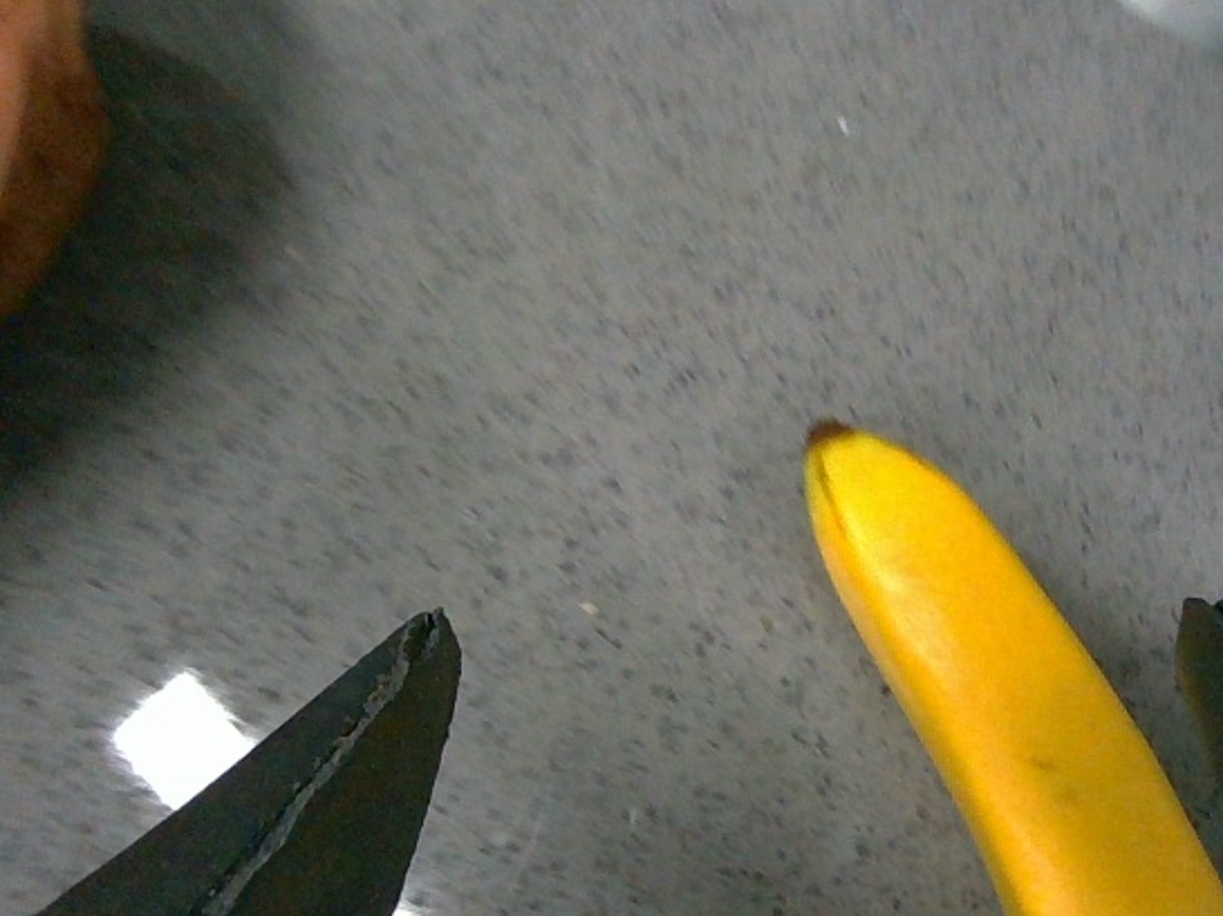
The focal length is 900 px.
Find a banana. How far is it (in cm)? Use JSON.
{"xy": [1091, 852], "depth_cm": 14.3}
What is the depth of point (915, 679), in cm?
15.9
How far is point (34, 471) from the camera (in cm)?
19.8
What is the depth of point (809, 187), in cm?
23.4
